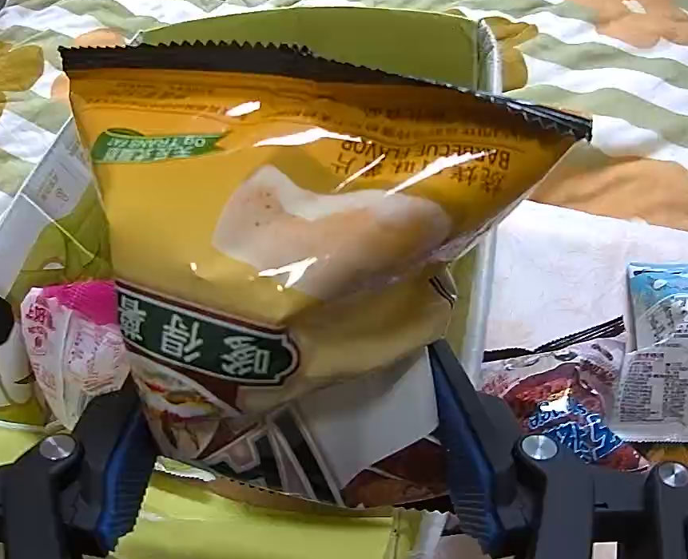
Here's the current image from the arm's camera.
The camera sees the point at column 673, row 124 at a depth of five hundred seventy-two millimetres.
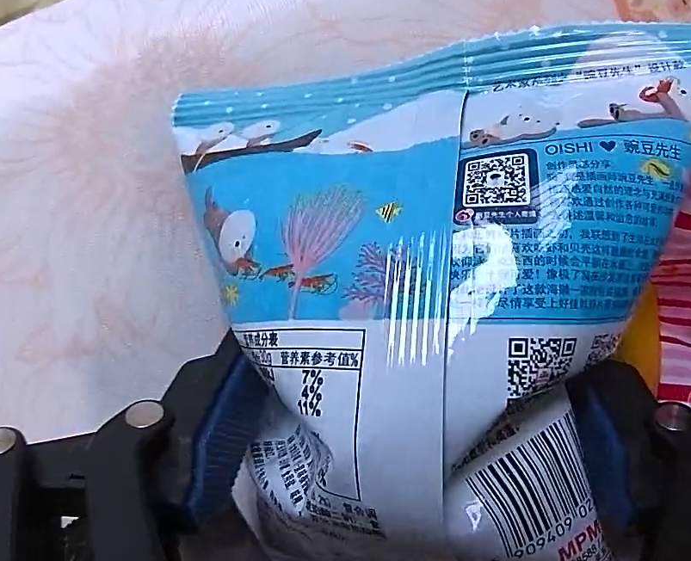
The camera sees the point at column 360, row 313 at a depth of eighty-four millimetres.
